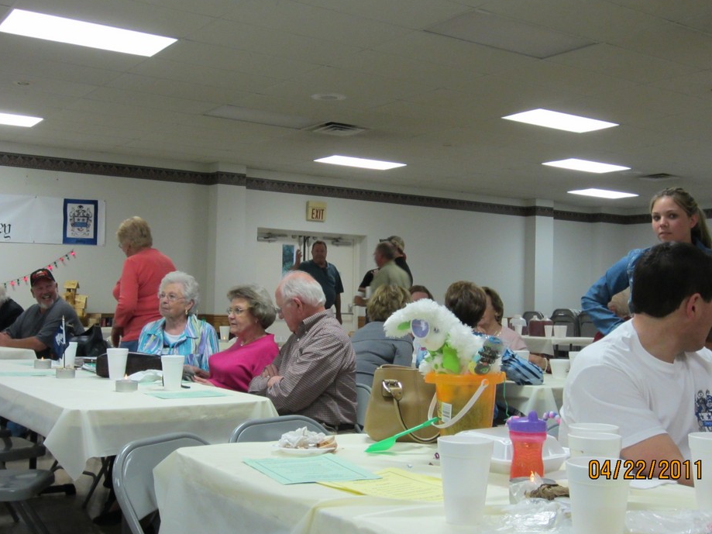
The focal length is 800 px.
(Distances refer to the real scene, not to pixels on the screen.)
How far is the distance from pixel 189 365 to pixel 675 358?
2739mm

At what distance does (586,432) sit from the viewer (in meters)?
1.53

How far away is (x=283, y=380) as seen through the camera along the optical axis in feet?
11.3

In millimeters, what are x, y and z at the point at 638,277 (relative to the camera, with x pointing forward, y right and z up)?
(2029, 720, -28)

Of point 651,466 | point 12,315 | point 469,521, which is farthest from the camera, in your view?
point 12,315

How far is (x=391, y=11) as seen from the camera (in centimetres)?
494

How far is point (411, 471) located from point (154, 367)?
2.36 m

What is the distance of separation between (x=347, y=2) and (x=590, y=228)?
11802mm

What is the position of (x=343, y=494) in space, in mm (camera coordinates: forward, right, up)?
(1547, -24, -440)

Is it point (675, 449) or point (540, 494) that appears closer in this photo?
point (540, 494)

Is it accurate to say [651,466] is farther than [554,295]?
No

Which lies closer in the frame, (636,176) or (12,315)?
(12,315)

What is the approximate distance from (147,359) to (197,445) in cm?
156

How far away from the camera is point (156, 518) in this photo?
2386mm

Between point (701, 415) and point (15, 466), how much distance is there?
446 cm

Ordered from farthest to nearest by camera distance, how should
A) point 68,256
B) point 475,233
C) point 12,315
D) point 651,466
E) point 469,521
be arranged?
point 475,233, point 68,256, point 12,315, point 651,466, point 469,521

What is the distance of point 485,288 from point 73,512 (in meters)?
2.91

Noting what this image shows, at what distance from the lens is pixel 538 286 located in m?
14.4

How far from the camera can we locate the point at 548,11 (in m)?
4.85

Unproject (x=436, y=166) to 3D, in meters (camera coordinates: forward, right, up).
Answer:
(10.89, 1.10, 1.38)

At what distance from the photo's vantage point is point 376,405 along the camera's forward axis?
84.8 inches

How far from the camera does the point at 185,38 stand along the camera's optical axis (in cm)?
557

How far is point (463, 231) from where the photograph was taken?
45.3 feet
